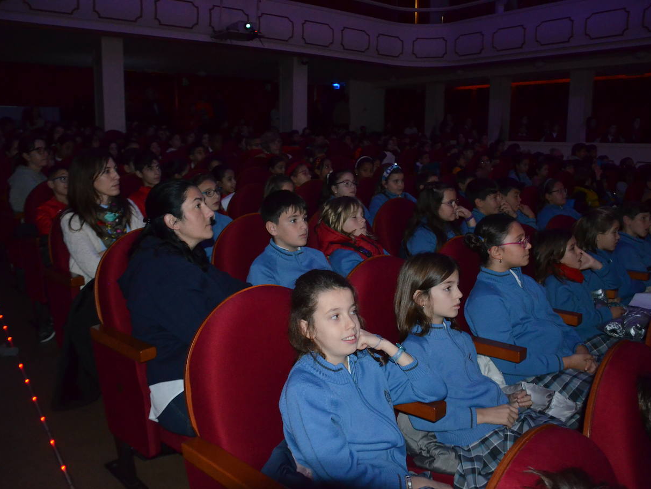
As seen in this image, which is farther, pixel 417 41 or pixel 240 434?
pixel 417 41

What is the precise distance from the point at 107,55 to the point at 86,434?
8.35 meters

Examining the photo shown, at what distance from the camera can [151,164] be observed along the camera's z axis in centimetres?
373

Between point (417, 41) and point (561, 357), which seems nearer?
point (561, 357)

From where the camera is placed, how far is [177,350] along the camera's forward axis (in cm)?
167

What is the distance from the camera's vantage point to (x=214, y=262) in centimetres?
250

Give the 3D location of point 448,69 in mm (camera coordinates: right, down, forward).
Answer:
(2921, -4143, 12612)

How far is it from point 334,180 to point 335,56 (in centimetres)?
812

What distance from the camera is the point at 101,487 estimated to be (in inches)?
75.6

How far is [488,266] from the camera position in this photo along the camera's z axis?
7.05 ft

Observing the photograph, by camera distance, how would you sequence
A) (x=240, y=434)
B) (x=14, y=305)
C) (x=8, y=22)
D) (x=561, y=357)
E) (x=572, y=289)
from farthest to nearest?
(x=8, y=22) > (x=14, y=305) > (x=572, y=289) > (x=561, y=357) > (x=240, y=434)

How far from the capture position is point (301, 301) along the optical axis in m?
1.38

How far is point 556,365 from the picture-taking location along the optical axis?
6.51ft

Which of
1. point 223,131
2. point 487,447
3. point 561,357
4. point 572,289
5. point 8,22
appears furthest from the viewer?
point 223,131

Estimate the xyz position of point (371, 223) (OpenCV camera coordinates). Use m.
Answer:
(0.34, -0.16, 3.98)

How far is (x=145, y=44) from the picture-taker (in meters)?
10.3

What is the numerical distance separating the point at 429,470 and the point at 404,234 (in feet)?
6.09

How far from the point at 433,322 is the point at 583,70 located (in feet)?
38.0

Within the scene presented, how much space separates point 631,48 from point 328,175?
834 cm

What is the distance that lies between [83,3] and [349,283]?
334 inches

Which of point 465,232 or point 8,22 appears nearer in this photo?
point 465,232

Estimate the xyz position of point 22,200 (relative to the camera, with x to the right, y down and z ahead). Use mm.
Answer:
(-2287, -330, 4058)

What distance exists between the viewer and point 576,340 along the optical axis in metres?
2.26
